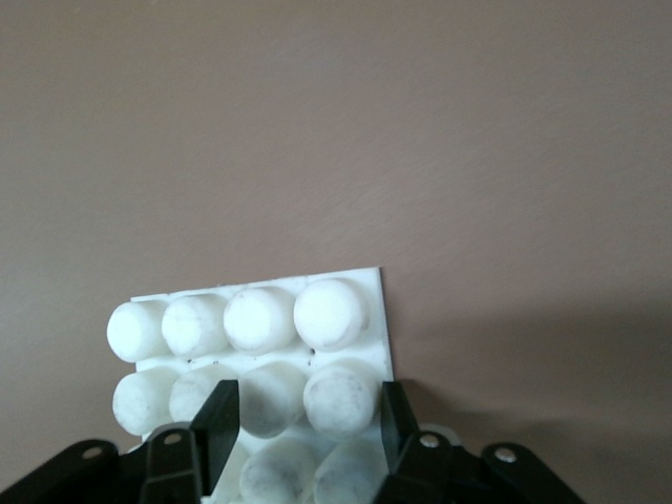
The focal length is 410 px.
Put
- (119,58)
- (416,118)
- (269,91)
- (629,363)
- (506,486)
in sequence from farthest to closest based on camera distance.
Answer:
(119,58) → (269,91) → (416,118) → (629,363) → (506,486)

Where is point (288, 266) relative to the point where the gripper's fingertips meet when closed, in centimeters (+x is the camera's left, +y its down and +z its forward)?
(1.2, -5.4, 2.0)

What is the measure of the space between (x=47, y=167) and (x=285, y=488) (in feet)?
0.75

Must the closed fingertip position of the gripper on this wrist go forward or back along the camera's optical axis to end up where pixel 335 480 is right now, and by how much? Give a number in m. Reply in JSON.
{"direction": "back", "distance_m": 0.025}

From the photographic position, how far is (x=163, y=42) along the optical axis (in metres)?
0.21

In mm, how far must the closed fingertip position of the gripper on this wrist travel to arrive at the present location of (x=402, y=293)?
57

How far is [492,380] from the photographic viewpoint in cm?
15.1

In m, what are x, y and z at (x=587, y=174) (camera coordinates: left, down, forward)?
(-0.088, -0.028, 0.143)

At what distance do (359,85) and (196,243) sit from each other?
10.7 cm

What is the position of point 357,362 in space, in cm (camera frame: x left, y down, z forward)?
(-0.7, 4.1, 15.2)

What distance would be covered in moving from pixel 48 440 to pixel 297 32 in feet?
0.86

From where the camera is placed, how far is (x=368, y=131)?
172mm

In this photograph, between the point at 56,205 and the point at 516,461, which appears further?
the point at 56,205

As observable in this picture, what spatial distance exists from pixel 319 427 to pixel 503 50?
0.16 metres

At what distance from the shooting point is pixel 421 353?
161 millimetres

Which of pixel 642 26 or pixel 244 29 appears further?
pixel 244 29

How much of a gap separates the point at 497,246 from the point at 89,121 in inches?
9.06

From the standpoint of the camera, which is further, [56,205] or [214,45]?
[56,205]

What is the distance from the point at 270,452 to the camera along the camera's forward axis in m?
0.15

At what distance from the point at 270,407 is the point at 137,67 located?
19.4 centimetres

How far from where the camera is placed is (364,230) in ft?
0.56

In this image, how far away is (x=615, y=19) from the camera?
141 millimetres

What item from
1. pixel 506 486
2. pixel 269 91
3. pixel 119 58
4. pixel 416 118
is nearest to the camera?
pixel 506 486

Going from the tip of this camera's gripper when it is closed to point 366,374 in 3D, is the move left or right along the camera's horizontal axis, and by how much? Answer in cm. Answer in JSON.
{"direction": "right", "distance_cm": 2.1}

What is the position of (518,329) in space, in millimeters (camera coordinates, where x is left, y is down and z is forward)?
(-66, 28, 149)

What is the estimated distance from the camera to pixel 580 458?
14.0 centimetres

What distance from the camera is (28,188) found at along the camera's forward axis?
0.815 feet
